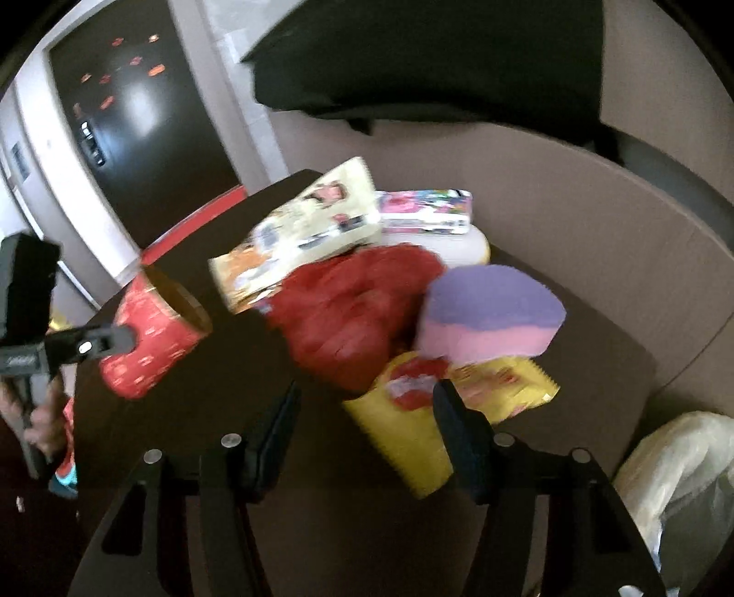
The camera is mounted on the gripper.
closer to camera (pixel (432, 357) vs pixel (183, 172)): pixel (432, 357)
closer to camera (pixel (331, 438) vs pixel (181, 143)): pixel (331, 438)
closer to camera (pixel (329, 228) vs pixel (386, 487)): pixel (386, 487)
